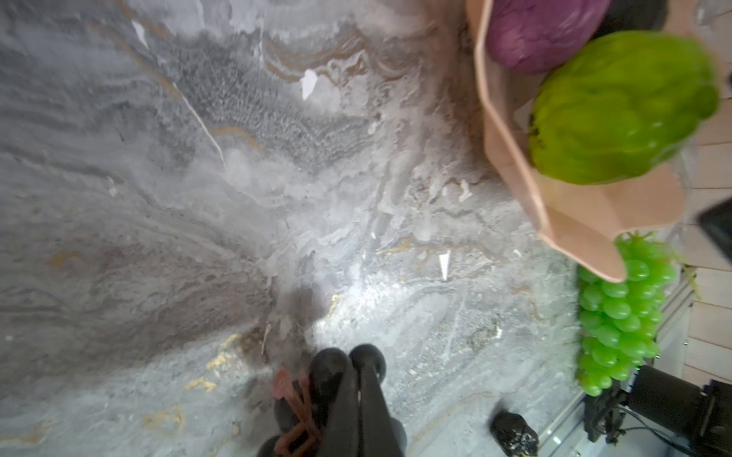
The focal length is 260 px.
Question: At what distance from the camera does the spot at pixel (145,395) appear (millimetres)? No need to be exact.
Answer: 108

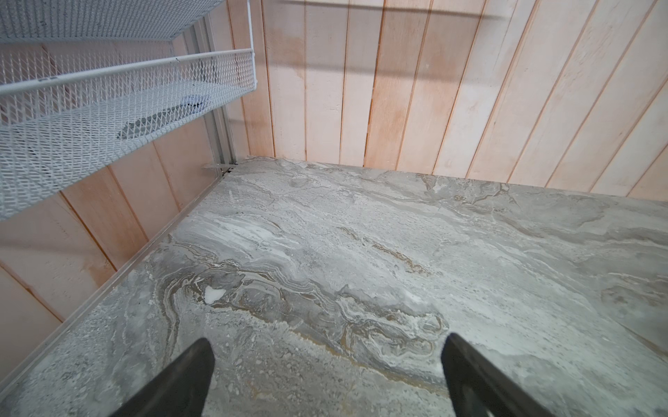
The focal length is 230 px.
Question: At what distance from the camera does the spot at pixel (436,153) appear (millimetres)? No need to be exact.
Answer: 447

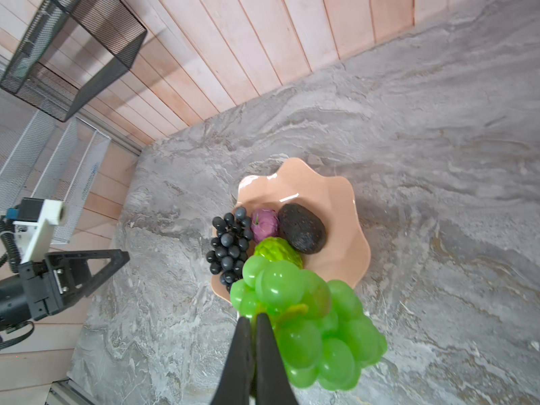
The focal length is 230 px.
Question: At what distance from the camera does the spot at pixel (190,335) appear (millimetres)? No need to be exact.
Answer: 428

